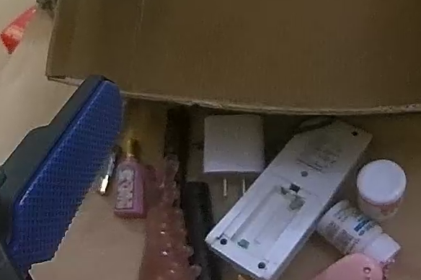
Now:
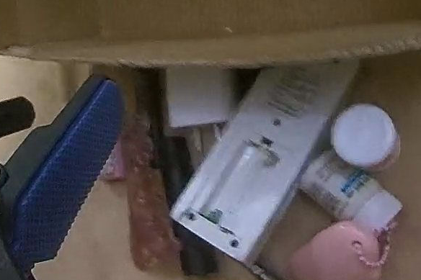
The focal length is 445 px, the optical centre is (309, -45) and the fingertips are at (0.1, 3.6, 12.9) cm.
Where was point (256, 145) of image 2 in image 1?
[285, 191]
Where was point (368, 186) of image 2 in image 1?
[374, 229]
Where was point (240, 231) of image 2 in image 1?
[267, 256]
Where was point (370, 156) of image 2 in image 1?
[387, 197]
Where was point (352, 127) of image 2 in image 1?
[373, 174]
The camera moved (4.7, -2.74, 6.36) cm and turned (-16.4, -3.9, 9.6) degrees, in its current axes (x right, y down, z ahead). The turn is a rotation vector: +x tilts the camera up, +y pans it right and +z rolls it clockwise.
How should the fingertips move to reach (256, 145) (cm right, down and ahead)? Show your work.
In image 1: (285, 191)
Lens distortion: too large to triangulate
Depth ~ 20.4 cm
Right of the camera ~ -2.6 cm
Down from the camera ~ 9.4 cm
Offset = (right, down, depth) - fingertips = (-2.6, 9.4, 20.4) - (0.1, 3.6, 12.9) = (-2.7, 5.8, 7.5) cm
Would closing now pinch that exact spot? no
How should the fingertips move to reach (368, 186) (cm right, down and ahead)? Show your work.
In image 1: (374, 229)
Lens distortion: too large to triangulate
Depth ~ 18.6 cm
Right of the camera ~ 2.7 cm
Down from the camera ~ 10.7 cm
Offset = (right, down, depth) - fingertips = (2.7, 10.7, 18.6) - (0.1, 3.6, 12.9) = (2.6, 7.1, 5.7) cm
Would closing now pinch that exact spot? no
